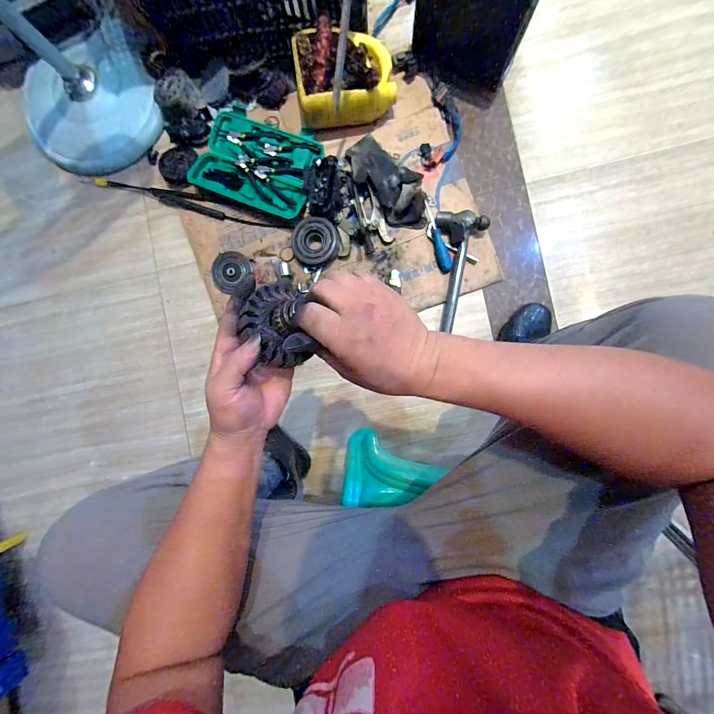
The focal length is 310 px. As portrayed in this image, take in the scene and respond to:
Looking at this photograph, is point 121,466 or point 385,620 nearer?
point 385,620

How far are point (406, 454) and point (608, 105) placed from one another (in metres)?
1.013

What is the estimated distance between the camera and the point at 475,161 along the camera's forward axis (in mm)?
768

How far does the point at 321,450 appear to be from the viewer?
77.7 cm

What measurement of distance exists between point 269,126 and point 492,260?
0.653 m

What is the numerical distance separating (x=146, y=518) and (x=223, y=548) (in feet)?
0.488

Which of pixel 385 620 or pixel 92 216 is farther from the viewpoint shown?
pixel 92 216

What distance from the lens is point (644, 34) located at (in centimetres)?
75.3

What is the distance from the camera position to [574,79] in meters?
0.813

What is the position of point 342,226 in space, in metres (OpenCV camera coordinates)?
(-0.034, -0.311, 0.745)

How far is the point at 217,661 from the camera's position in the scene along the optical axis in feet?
0.939

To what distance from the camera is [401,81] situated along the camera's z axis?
0.773 m

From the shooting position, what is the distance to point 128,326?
814 millimetres

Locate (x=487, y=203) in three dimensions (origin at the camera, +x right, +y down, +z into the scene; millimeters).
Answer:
(321, -377, 768)

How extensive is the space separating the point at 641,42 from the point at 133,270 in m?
1.387

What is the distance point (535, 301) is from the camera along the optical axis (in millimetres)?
740

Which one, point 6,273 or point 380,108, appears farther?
point 6,273

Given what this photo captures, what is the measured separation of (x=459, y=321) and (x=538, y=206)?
33.3 centimetres

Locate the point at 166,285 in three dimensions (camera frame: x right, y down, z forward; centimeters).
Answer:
(-50.3, -18.8, 82.5)

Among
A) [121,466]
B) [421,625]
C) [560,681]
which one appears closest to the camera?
[560,681]

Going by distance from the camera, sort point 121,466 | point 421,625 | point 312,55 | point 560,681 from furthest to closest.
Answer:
point 121,466
point 312,55
point 421,625
point 560,681

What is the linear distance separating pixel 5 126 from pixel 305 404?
3.846ft

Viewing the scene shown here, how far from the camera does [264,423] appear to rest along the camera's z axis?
319 millimetres
